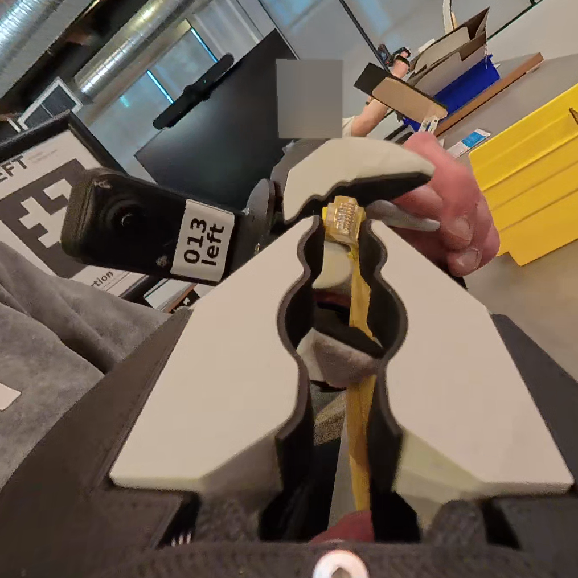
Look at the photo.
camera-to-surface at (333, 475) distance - 436mm
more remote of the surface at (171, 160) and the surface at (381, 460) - the surface at (171, 160)
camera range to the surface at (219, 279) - 258mm
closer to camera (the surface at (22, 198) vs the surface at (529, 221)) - the surface at (529, 221)
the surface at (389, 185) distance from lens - 138mm
